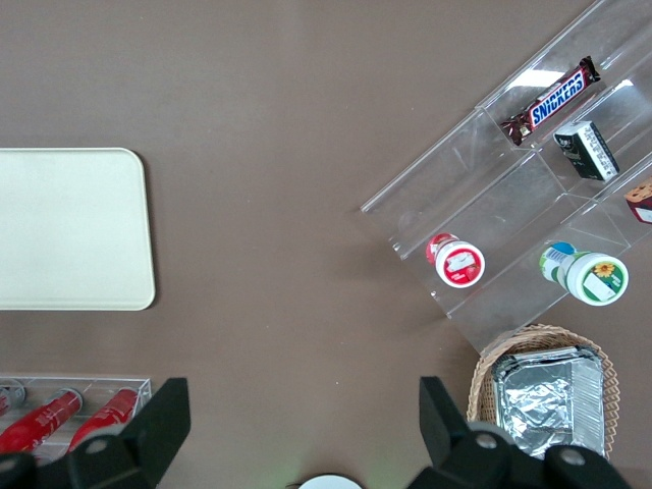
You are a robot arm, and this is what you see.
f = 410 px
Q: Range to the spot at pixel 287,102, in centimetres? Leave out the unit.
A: 58.8
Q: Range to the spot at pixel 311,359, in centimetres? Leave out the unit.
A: 66.9
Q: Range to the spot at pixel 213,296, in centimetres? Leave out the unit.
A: 65.3
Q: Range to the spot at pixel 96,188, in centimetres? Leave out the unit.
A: 62.3
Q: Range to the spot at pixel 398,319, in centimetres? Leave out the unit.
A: 64.8
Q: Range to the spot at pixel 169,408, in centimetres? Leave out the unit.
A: 12.3
